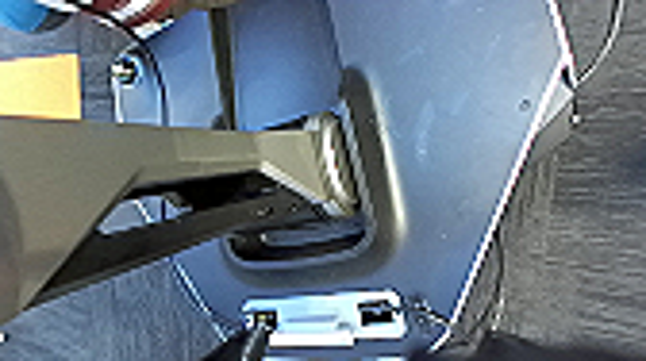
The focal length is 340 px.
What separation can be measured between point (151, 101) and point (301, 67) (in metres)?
0.27

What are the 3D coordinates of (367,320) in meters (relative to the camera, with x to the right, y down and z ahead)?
(0.064, 0.166, 0.405)

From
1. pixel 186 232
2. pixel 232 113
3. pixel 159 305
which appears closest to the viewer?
pixel 186 232

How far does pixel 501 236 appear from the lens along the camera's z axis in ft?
2.14

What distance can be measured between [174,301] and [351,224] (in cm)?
80.6

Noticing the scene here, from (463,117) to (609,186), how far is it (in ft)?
1.36

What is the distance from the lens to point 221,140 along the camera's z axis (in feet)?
0.78

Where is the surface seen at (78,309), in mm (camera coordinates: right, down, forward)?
(-841, 450, 1193)

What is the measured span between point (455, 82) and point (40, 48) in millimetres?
1277

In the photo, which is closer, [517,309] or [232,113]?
[232,113]

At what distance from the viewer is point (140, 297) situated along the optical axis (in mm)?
1070

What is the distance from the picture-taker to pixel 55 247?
13.1 centimetres

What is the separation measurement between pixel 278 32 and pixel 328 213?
304 mm

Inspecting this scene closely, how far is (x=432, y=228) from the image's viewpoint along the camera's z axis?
38.1 cm

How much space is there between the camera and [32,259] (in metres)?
0.12

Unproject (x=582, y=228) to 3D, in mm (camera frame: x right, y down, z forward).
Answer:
(487, 81, 604)

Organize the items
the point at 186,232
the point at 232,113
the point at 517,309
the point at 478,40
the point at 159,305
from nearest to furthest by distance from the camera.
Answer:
the point at 186,232 → the point at 478,40 → the point at 232,113 → the point at 517,309 → the point at 159,305

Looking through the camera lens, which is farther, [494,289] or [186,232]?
[494,289]

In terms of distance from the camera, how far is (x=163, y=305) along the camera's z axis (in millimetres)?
1036

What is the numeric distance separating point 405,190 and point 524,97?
15.5 centimetres

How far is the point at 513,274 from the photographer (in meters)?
0.66

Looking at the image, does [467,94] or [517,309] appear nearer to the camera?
[467,94]

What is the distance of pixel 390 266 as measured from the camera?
0.40 m
